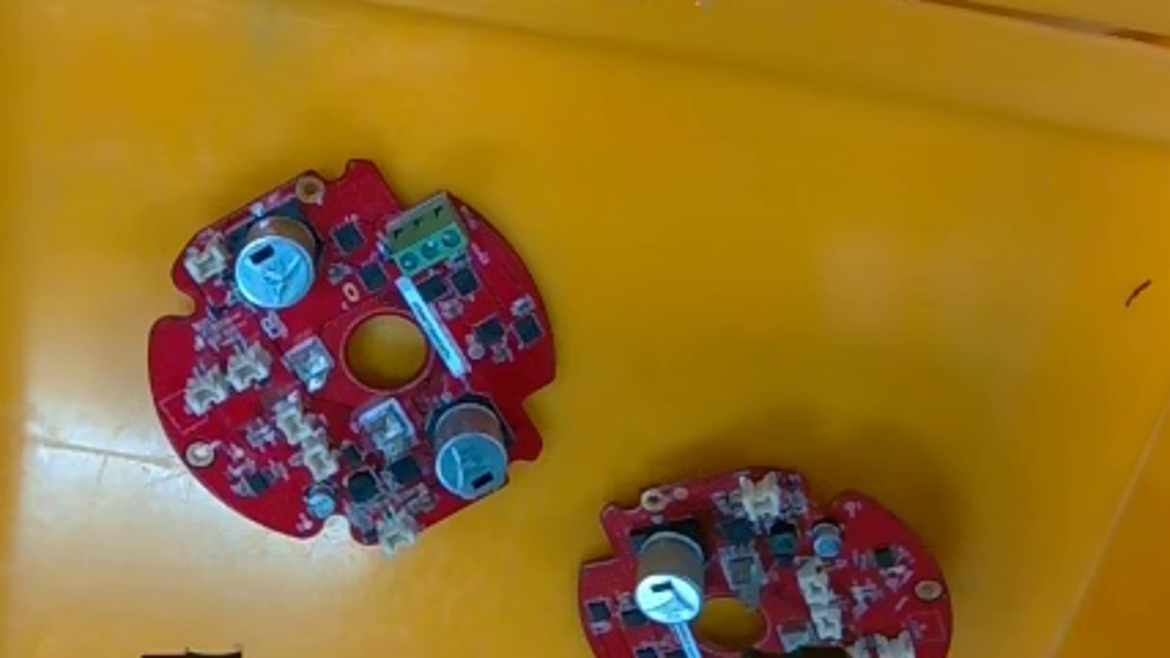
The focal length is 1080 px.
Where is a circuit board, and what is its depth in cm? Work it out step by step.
Location: (264, 401)
Edge pixels: (186, 462), (515, 254)
Size in the image = sqrt((515 - 186)^2 + (462 - 254)^2) = 389 px
True size: about 9.1 cm
Depth = focal length * true size / size in the image = 1080 * 9.1 / 389 = 25.3 cm
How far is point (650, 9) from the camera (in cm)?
16.3
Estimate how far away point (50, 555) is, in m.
0.283
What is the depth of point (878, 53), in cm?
16.4
